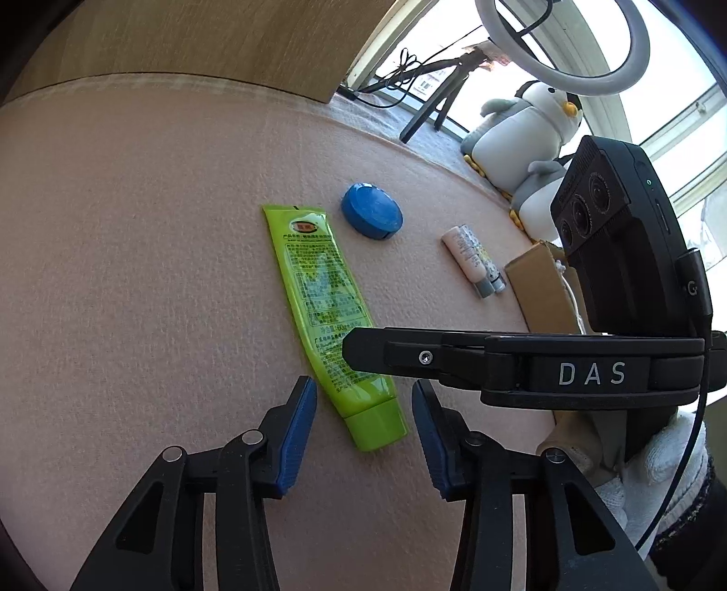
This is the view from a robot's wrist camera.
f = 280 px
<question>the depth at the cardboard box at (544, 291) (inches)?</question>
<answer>10.6 inches</answer>
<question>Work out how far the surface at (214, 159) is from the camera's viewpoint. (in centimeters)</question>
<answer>15.6 centimeters</answer>
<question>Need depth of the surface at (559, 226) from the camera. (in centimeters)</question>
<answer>13.6 centimeters</answer>
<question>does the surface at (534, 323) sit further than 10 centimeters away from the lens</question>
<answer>yes</answer>
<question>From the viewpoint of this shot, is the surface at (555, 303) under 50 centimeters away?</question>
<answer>yes</answer>
